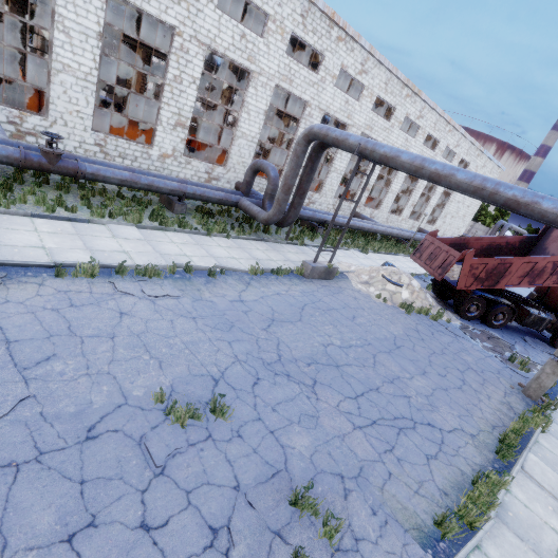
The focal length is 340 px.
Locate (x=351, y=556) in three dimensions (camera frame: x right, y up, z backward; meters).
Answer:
(0.95, -3.66, -4.23)

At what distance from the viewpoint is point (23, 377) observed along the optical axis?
4.88 m

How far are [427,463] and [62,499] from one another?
20.0 feet

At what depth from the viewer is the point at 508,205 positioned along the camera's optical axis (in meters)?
8.97

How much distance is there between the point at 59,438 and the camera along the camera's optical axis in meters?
4.26

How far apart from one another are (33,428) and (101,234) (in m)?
7.34

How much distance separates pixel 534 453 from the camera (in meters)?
8.02

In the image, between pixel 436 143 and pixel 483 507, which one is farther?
pixel 436 143

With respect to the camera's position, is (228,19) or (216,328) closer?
(216,328)

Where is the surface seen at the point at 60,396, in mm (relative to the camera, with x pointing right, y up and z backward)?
(-3230, -1753, -4817)

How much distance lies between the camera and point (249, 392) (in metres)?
6.37

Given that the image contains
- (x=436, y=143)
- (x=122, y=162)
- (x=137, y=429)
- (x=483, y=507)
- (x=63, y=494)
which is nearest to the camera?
(x=63, y=494)

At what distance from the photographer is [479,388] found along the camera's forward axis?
10185 mm

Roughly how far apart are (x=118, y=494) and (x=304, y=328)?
6.43 metres

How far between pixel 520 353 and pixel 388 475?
12518 mm

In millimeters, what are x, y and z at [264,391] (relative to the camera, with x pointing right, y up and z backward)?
(-289, -2247, -6551)

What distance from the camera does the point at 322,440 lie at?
5930 mm

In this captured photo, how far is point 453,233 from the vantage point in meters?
47.9

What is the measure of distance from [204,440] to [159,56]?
116ft

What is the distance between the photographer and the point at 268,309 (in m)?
9.89

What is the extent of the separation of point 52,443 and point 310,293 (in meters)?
9.17

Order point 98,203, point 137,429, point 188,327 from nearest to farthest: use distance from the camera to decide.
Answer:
point 137,429
point 188,327
point 98,203

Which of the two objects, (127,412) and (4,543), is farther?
(127,412)
